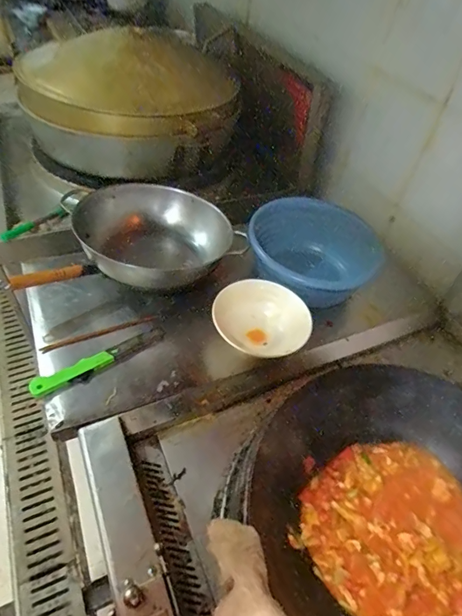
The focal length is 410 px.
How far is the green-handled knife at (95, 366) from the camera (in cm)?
83.0
